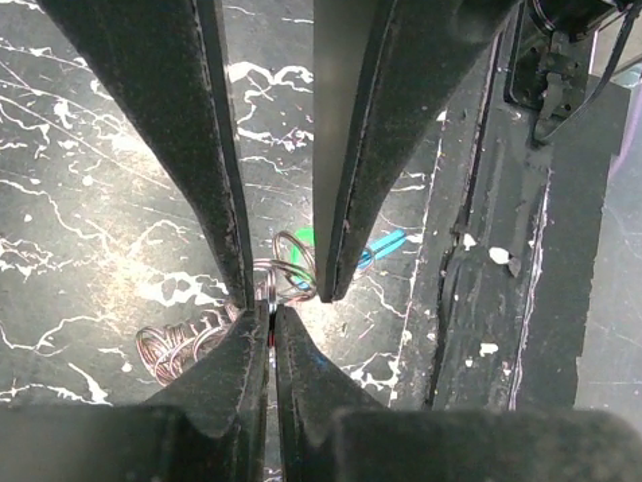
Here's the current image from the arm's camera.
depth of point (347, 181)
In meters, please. 0.092 m
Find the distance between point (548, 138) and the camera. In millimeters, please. 463 mm
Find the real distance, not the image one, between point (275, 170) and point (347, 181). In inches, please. 12.5 in
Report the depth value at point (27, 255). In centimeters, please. 35.2 cm
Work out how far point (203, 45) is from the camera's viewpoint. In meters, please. 0.064 m
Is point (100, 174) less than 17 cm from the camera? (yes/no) no
